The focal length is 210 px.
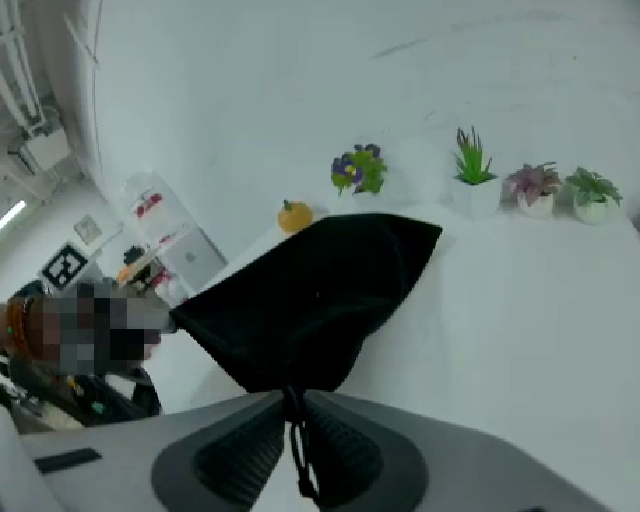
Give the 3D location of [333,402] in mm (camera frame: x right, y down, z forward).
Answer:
(8, 67, 84)

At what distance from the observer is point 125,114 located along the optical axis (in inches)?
32.81

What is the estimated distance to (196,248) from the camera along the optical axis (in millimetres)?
1198

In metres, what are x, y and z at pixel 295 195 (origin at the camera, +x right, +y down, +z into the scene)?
(-0.073, -0.190, 0.647)

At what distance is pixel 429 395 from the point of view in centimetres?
15.5

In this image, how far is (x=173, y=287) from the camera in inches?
73.54

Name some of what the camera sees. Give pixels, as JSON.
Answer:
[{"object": "thin cord", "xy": [296, 452]}]

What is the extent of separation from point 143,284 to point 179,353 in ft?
13.033

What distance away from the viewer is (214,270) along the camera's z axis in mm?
1286

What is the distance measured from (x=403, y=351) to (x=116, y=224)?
5.782 metres

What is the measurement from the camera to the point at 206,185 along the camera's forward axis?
879 millimetres

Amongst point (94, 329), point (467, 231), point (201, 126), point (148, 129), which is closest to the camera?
point (94, 329)

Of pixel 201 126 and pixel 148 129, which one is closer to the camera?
pixel 201 126

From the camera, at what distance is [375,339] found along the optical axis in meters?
0.227

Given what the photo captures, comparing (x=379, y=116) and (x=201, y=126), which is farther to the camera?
(x=201, y=126)

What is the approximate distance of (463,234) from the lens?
324 mm

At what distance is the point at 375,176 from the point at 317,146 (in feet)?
0.593

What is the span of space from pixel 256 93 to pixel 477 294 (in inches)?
25.00
